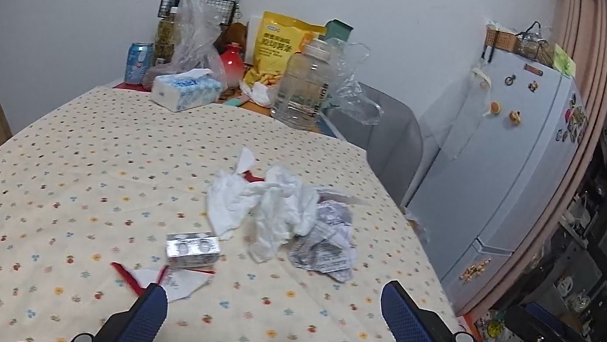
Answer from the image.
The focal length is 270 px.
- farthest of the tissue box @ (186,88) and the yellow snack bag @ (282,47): yellow snack bag
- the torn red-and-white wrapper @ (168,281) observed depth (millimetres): 205
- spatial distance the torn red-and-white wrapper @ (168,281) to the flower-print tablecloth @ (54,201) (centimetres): 16.6
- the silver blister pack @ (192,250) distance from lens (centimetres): 20.8
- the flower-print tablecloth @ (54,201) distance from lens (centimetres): 22.1
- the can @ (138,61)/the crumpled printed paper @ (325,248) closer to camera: crumpled printed paper
